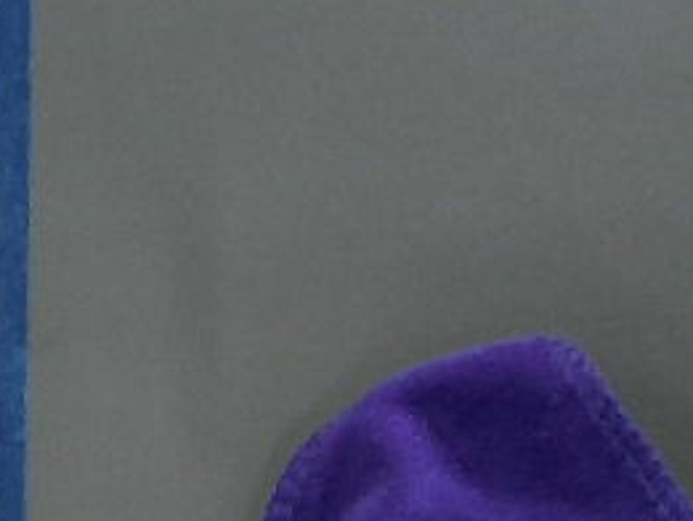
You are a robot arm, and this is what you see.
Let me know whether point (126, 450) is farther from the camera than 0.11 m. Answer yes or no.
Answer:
Yes
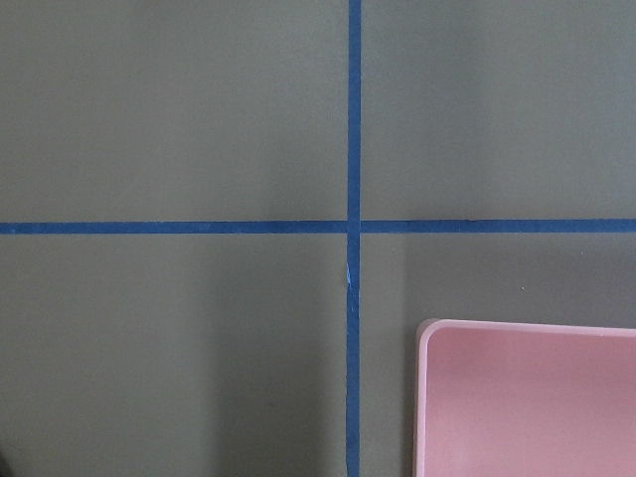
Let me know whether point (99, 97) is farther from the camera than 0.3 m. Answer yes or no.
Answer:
Yes
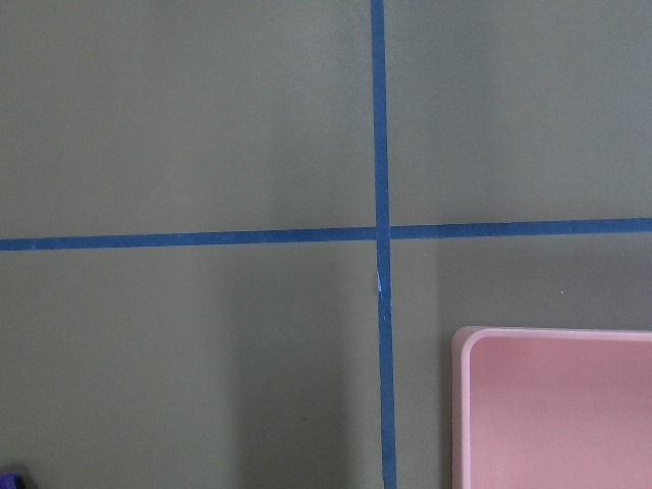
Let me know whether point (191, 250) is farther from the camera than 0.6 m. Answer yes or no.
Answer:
No
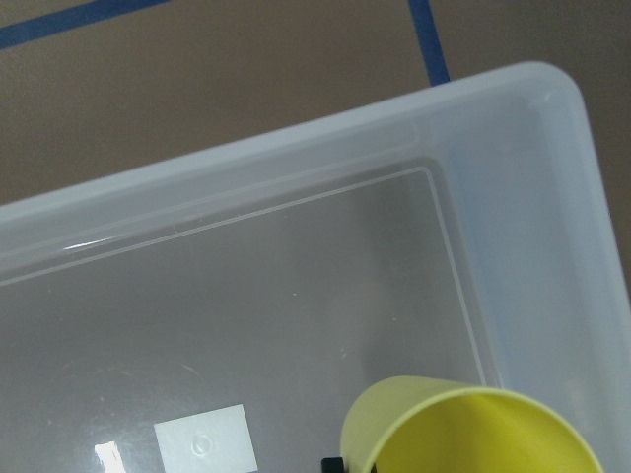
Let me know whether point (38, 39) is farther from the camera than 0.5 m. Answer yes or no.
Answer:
No
